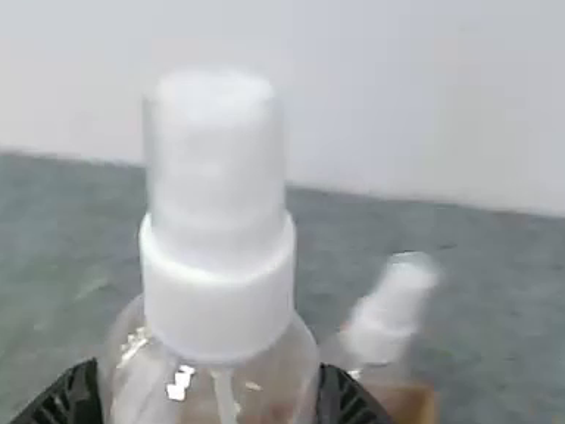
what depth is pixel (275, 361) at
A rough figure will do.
Roughly 11 cm.

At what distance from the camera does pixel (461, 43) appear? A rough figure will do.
The camera is 41 cm from pixel (461, 43).

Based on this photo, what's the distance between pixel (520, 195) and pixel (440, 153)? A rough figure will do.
Approximately 7 cm.

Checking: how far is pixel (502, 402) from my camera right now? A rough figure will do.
Somewhere near 37 cm.

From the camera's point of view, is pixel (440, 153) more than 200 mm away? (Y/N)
Y

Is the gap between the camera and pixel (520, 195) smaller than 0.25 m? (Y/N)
N

